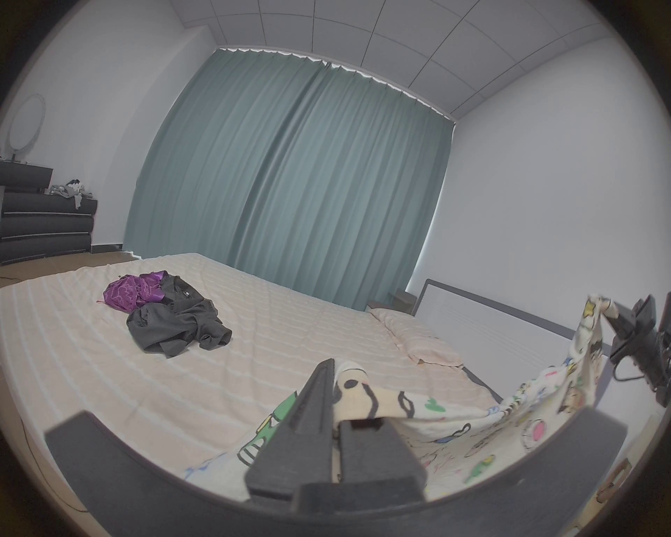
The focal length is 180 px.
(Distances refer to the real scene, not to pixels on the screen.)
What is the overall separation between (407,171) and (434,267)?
101.9 cm

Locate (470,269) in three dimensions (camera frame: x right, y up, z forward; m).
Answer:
(0.965, -0.004, 1.102)

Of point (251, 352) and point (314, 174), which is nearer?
point (251, 352)

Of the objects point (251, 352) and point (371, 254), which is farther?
point (371, 254)

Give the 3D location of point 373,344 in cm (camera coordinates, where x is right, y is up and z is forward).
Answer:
(20.4, -40.3, 90.1)

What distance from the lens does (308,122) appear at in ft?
4.846

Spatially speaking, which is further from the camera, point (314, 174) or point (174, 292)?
point (314, 174)

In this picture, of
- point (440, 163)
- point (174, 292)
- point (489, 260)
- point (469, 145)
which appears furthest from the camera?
point (440, 163)

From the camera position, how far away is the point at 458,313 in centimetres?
106.4

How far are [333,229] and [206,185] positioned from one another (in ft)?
4.451

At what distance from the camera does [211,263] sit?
117.5 centimetres

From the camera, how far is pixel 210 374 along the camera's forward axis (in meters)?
0.359

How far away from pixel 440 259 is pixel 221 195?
6.970 feet

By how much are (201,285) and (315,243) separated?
1.044m

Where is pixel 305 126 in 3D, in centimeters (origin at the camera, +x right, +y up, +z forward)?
(-28.4, 139.1, 147.8)

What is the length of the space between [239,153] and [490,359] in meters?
2.485

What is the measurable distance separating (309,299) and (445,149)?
2231mm

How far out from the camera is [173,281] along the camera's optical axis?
1.603ft

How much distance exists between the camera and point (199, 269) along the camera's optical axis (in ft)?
3.210

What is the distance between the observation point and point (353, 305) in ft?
5.933

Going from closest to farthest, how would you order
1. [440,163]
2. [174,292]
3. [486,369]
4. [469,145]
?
[174,292], [486,369], [469,145], [440,163]

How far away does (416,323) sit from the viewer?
1280mm

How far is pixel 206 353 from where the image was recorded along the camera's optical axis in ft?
1.371
